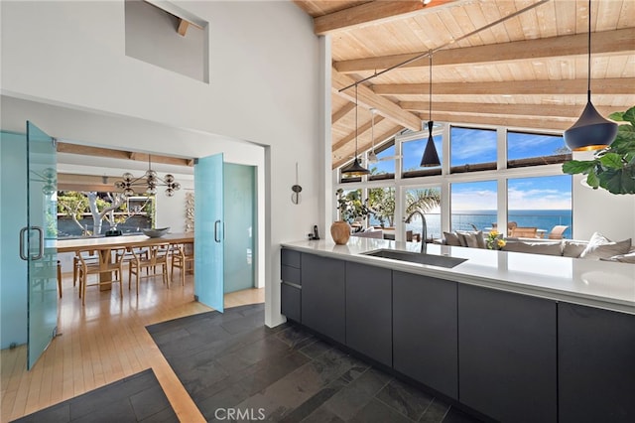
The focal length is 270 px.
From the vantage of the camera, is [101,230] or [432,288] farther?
[101,230]

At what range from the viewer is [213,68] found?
245 cm

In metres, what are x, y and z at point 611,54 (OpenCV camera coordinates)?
(2.79, -1.49, 2.52)

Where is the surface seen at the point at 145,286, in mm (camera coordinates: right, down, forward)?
(-3007, 1308, 4648)

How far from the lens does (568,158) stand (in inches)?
218

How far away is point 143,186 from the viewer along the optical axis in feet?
21.4

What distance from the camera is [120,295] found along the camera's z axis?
4.02 m

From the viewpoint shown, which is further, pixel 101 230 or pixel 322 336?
pixel 101 230

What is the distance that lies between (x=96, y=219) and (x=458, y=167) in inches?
380

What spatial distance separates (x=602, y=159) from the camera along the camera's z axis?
149cm

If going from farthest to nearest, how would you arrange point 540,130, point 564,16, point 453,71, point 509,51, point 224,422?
point 540,130 → point 453,71 → point 509,51 → point 564,16 → point 224,422

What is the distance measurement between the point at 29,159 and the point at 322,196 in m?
2.72

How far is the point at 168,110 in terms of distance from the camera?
2146 millimetres

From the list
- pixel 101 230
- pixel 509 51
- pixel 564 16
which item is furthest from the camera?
pixel 101 230

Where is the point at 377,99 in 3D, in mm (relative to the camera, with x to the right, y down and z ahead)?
(1259, -2341, 5582)

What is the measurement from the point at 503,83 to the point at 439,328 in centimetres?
417

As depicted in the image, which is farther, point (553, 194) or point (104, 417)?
point (553, 194)

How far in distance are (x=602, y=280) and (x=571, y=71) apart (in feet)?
11.0

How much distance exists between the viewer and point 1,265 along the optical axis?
8.05ft

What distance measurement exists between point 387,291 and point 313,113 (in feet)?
7.79

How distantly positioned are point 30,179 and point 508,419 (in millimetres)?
3742

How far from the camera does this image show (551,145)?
228 inches

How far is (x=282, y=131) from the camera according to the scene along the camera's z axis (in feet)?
9.93
